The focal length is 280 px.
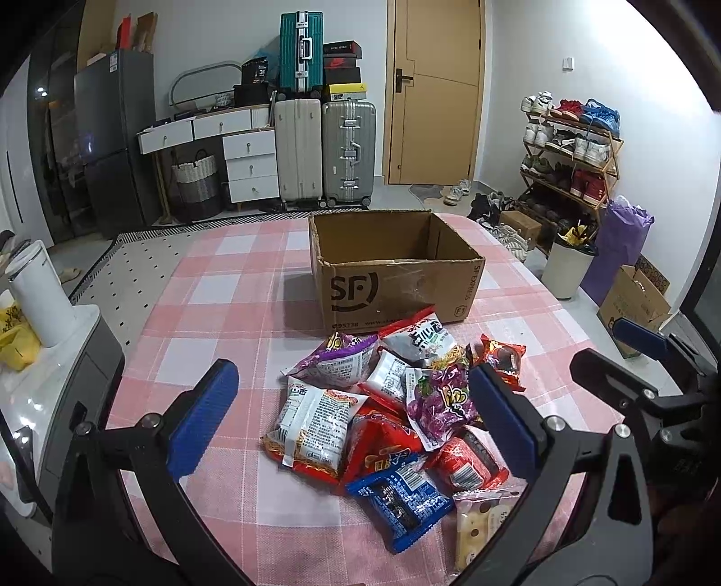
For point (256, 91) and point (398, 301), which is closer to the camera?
point (398, 301)

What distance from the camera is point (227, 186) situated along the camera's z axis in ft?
6.652

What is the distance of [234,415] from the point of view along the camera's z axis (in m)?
0.271

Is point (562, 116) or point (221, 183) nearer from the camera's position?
point (562, 116)

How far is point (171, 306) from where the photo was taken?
417 millimetres

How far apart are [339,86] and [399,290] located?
6.559 feet

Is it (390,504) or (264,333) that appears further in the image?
(264,333)

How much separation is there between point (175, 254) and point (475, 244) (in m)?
1.792

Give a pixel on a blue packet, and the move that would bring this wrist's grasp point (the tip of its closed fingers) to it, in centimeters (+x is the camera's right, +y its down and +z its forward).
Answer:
(399,496), offset (3.8, 14.0, 4.8)

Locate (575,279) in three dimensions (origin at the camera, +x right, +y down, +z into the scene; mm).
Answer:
(1300, -33, 1258)

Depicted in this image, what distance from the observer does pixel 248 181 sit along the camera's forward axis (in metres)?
1.907

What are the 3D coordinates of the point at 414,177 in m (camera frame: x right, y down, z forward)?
(0.619, -1.110, 2.681)

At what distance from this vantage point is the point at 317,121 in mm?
1712

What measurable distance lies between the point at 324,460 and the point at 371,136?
81.02 inches

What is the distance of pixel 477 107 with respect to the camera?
2270 millimetres

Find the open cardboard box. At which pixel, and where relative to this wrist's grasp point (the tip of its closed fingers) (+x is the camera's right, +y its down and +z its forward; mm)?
(395, 280), offset (51, -41, 211)

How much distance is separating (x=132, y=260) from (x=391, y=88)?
263.4 cm

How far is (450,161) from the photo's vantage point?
260.4 centimetres

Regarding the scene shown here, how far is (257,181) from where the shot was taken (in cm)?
192.1
